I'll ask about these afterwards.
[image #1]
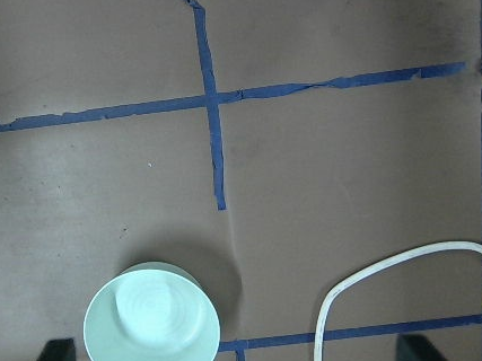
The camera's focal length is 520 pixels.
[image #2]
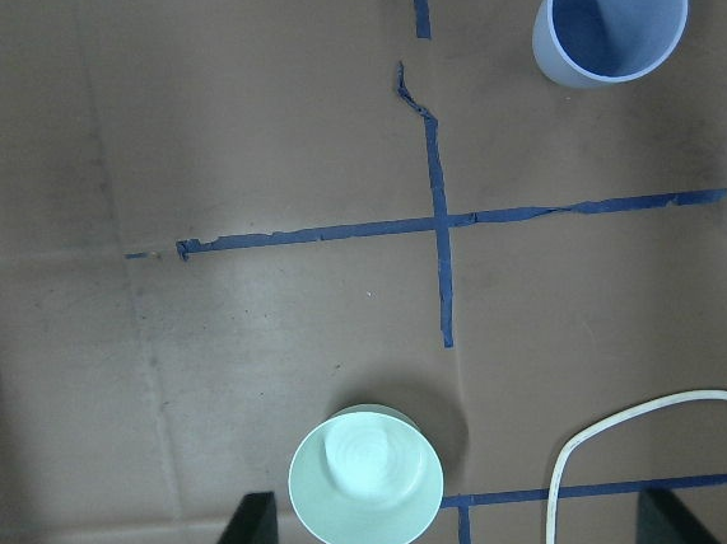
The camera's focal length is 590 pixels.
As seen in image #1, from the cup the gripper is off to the right.
